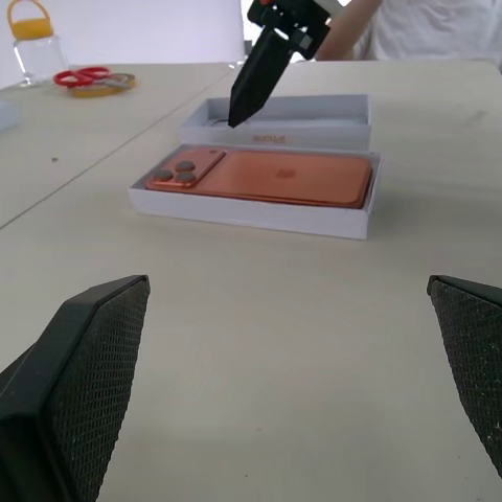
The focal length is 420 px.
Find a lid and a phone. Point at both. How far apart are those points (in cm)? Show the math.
Lid: pixel (33, 28), depth ~ 66.2 cm
Phone: pixel (270, 177), depth ~ 29.6 cm
Offset in the image plane ~ 47.8 cm
Depth offset = 66.2 - 29.6 = 36.6 cm
Distance = sqrt(offset in the image plane**2 + depth offset**2) = sqrt(47.8**2 + 36.6**2) = 60.2 cm
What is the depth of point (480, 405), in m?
0.082
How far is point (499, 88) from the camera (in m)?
0.487
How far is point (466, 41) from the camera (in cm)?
90.7
